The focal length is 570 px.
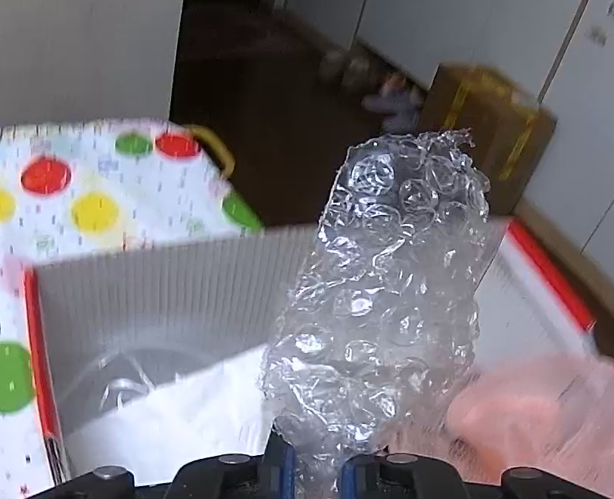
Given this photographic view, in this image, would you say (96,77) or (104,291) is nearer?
(104,291)

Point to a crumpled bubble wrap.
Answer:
[381,322]

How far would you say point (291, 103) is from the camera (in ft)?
7.07

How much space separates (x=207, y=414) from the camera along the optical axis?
24.5 centimetres

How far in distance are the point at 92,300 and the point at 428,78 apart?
6.744ft

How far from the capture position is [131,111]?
1255mm

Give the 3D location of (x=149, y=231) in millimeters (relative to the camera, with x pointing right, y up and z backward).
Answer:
(-114, 14, -401)

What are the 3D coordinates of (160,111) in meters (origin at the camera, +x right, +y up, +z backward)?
(-0.350, 0.333, -1.303)

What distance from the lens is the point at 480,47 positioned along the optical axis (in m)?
1.85

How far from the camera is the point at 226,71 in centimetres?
224.7

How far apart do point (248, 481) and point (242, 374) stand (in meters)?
0.17

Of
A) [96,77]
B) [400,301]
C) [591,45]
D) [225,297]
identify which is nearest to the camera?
[400,301]

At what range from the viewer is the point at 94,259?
0.23m

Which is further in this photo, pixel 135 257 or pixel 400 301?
pixel 135 257

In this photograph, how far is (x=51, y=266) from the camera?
0.733ft

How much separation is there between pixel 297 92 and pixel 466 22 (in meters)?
0.73

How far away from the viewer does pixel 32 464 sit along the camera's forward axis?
0.25 m

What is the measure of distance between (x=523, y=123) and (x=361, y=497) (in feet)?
5.48
